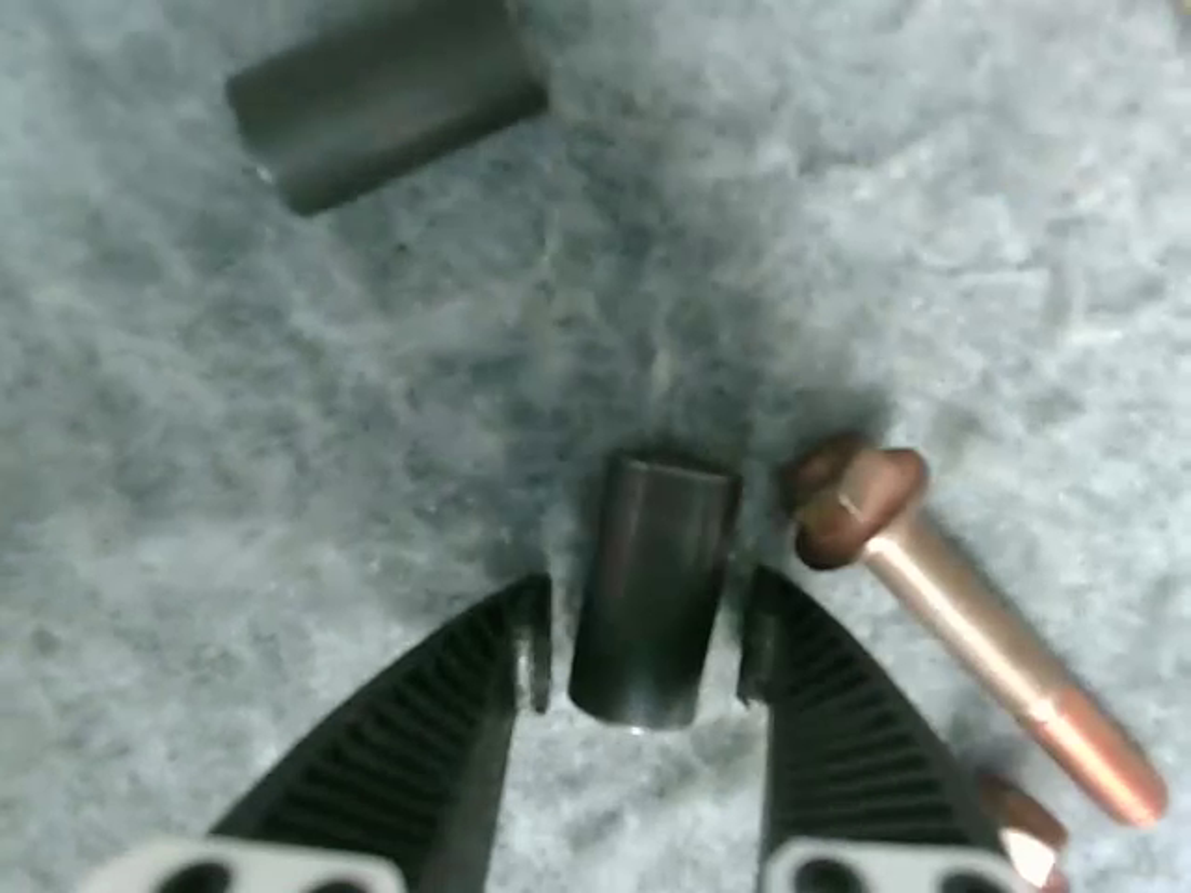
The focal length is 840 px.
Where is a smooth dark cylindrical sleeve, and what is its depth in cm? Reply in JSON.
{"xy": [654, 559], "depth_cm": 12.2}
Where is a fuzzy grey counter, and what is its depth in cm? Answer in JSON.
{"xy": [187, 484], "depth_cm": 13.1}
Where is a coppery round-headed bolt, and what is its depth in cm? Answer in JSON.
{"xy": [957, 631], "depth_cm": 13.1}
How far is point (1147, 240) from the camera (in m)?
0.128
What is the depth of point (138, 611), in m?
0.135
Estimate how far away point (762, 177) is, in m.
0.125
